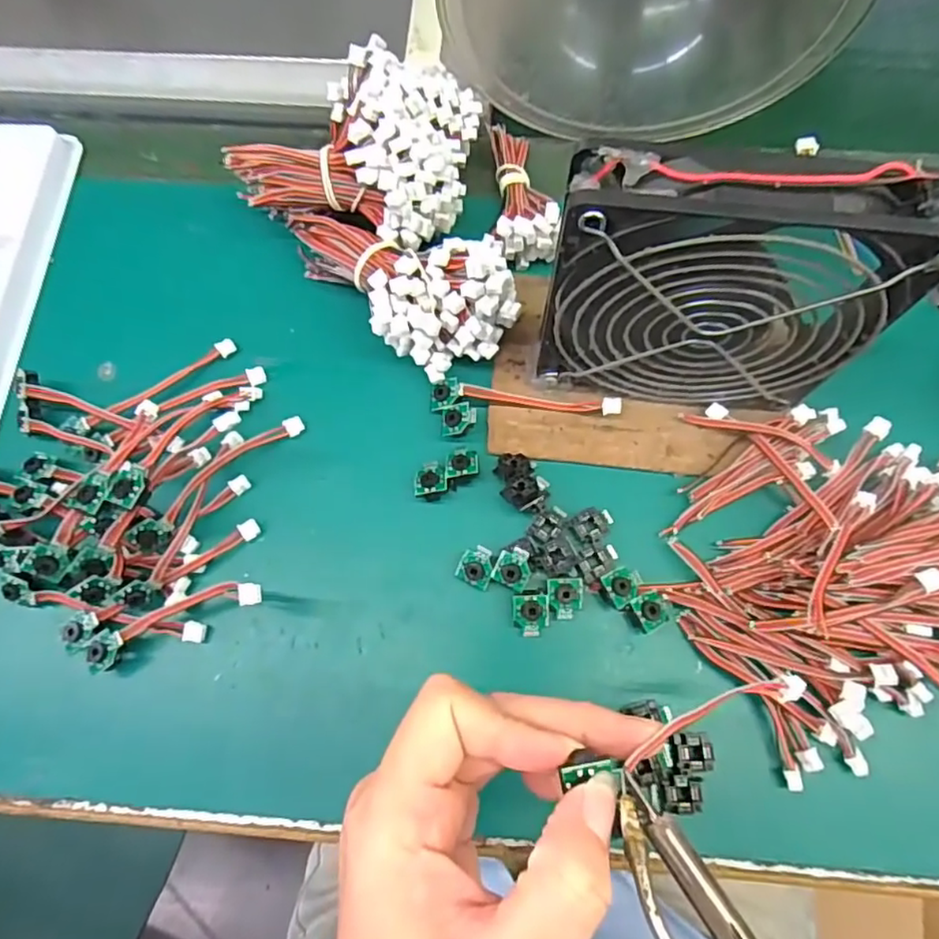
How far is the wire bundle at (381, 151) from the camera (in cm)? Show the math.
Opposite edges: (466, 88), (381, 238)
Real span ~ 8.6 cm
Span in pixels = sqrt((466 - 381)**2 + (238 - 88)**2) = 172 px
Focal length ~ 620 px
Distance from the camera = focal length * real span / span in pixels = 620 * 8.6 / 172 = 31.0 cm
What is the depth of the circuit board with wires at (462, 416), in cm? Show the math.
Opposite edges: (430, 407), (622, 407)
Real span ~ 8.9 cm
Span in pixels = 622 - 430 = 192 px
Distance from the camera = focal length * real span / span in pixels = 620 * 8.9 / 192 = 28.7 cm
